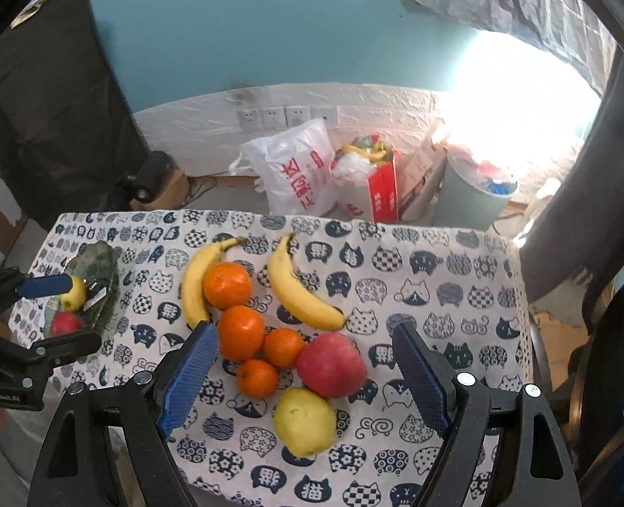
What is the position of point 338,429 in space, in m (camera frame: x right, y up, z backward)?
(0.031, -0.199, -0.245)

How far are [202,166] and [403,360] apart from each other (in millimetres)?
1121

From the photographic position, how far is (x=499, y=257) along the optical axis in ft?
1.023

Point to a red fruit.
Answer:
(66, 323)

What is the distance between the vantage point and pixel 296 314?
317 millimetres

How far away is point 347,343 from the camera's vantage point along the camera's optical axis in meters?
0.251

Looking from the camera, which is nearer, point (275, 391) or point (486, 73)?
point (275, 391)

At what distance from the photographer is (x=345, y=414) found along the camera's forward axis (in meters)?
0.254

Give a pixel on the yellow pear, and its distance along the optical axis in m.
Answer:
(304, 422), 0.206 m

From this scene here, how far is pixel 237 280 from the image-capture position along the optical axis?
1.029 ft

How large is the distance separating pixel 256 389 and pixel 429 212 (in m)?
0.820

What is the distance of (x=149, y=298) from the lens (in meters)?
0.335

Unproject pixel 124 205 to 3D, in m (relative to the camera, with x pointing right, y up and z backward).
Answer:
(-0.798, 0.212, -0.887)

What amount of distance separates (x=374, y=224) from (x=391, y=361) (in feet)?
0.625

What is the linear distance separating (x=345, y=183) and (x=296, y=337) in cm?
48.0

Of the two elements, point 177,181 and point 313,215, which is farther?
point 177,181

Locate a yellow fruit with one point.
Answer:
(74,293)

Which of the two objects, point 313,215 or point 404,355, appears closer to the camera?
point 404,355

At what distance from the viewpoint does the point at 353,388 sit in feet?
0.766

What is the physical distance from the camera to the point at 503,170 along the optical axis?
0.535m
